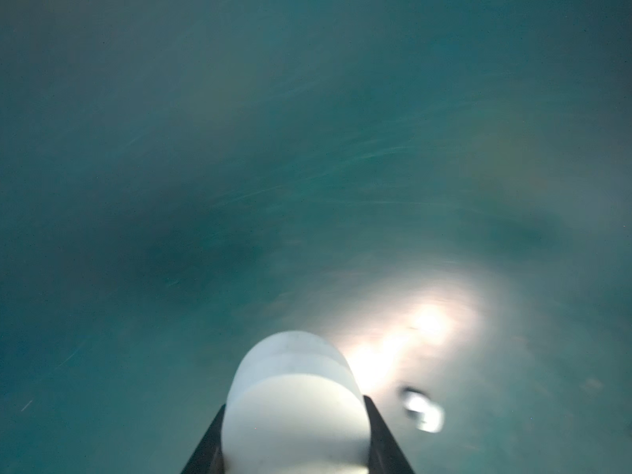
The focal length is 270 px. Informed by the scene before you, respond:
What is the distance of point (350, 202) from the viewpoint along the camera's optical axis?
0.193 meters

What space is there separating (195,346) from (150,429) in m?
0.063

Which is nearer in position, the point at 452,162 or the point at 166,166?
the point at 166,166

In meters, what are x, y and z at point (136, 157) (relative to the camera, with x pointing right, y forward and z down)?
(-0.118, 0.166, -0.048)

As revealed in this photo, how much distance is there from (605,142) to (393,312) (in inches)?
7.93

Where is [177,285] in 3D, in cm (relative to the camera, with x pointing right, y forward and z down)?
(-9.5, 17.0, 3.1)

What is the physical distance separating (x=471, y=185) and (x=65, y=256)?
28.4 centimetres

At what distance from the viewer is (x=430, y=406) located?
8.00 inches

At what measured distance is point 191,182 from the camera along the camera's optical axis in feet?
0.566

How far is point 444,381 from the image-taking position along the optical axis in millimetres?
206

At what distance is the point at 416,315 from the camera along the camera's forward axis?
202mm

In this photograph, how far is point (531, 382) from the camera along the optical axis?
220mm

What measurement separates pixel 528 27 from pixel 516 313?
0.195 meters

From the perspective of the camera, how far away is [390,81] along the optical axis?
199mm

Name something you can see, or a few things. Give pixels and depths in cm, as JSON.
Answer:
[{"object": "white oval charging case", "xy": [293, 369], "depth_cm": 6.9}]

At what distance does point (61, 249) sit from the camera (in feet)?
0.513

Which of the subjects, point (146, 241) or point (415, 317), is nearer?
point (146, 241)
